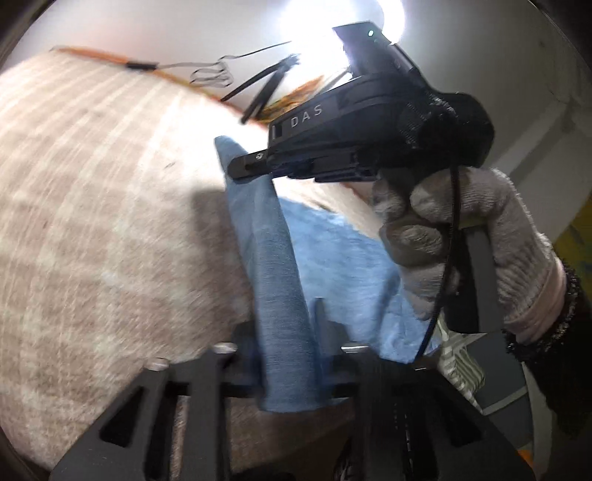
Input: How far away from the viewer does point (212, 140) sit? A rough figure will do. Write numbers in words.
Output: thirty-one centimetres
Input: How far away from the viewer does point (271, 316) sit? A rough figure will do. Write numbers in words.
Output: ten centimetres
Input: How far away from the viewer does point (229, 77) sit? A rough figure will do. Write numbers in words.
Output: thirty-nine centimetres
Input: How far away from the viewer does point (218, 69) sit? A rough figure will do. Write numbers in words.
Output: thirty-seven centimetres
